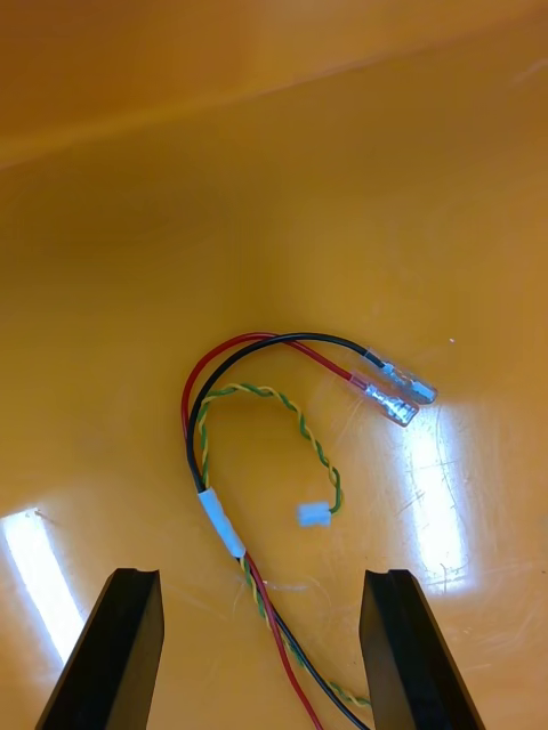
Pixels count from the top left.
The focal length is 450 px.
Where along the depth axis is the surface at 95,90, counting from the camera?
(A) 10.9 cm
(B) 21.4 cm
A
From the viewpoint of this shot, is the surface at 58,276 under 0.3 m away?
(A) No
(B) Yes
B
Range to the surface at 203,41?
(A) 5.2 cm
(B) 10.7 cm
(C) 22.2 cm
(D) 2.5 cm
B
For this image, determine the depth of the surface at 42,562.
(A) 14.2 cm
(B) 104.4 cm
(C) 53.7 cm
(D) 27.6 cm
A
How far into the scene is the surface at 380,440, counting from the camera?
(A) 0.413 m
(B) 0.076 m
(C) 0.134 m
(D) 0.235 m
C
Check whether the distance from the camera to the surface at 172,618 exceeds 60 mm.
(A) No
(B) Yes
B
